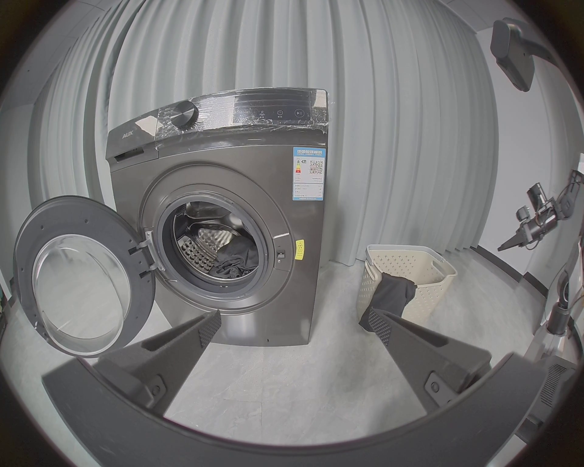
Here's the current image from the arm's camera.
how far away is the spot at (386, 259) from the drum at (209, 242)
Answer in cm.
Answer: about 84.8 centimeters
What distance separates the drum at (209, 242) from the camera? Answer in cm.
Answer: about 68.5 centimeters
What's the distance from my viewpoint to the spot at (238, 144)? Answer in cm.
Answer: about 27.7 centimeters
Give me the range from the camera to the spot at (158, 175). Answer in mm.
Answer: about 287 millimeters
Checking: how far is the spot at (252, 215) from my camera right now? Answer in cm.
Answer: about 35.0 centimeters
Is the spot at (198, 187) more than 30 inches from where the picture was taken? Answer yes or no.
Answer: no
